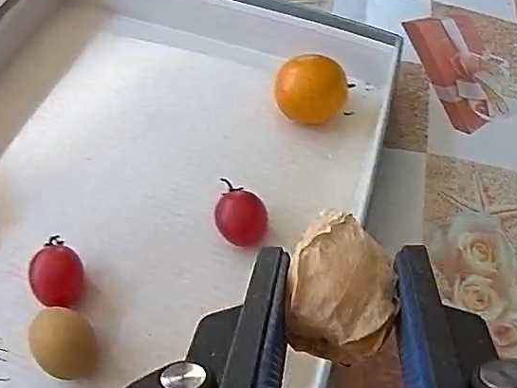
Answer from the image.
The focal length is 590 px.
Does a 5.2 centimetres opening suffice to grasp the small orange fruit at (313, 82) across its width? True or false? true
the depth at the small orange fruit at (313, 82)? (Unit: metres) 0.274 metres
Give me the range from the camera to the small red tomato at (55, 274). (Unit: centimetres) 19.5 centimetres
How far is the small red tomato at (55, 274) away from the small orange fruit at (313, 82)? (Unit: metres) 0.144 metres
